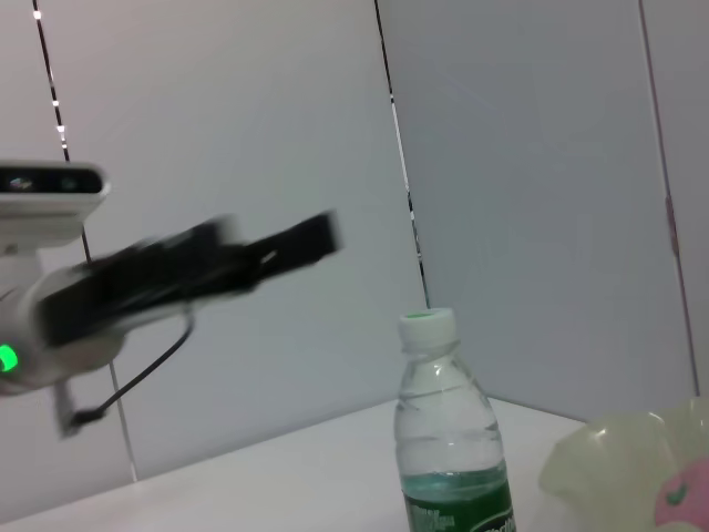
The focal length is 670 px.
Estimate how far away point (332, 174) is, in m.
0.86
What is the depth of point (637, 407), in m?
0.62
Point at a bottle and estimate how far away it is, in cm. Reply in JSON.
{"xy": [450, 454], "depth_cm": 35.3}
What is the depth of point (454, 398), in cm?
35.6
